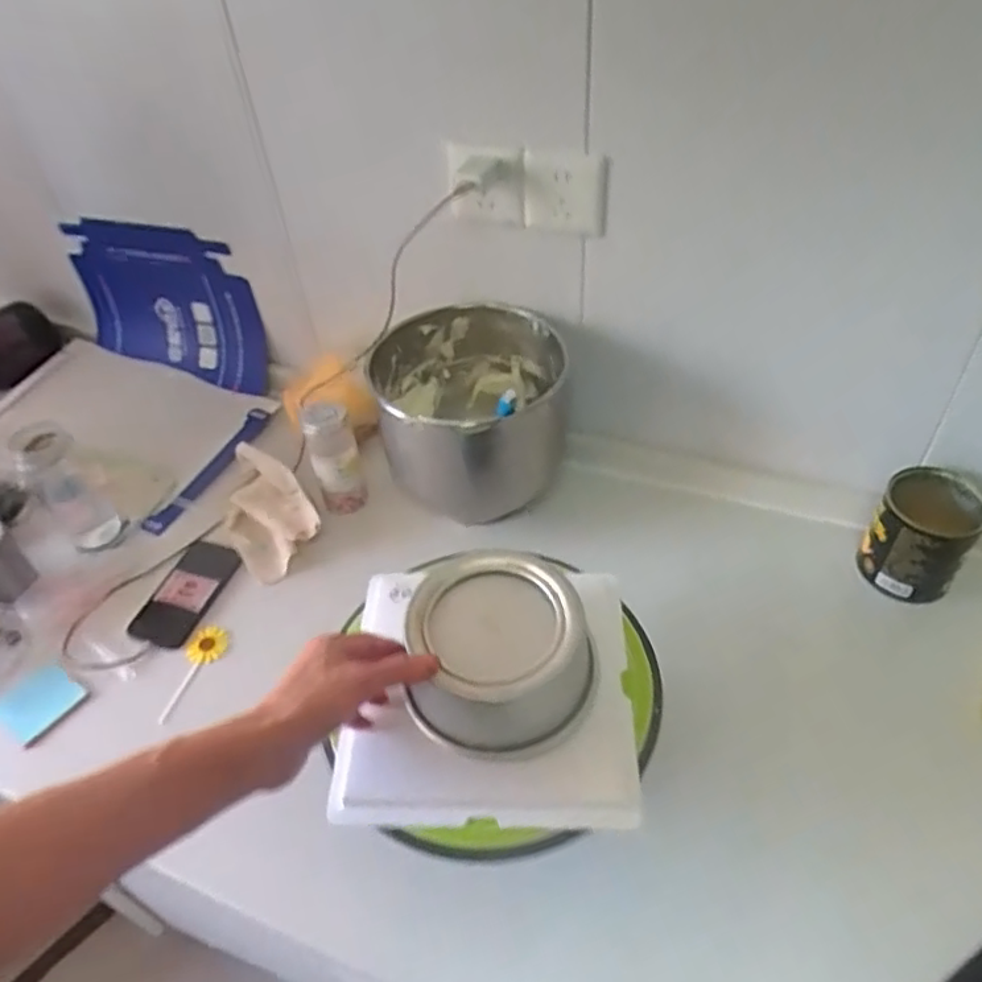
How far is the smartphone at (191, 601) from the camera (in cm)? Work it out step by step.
Opposite edges: (224, 545), (148, 644)
Actual size parallel to the image plane: about 14.9 cm
Size in the image = sqrt((224 - 148)^2 + (644 - 545)^2) = 125 px
Focal length: about 750 px
Depth = focal length * actual size / size in the image = 750 * 14.9 / 125 = 89.4 cm
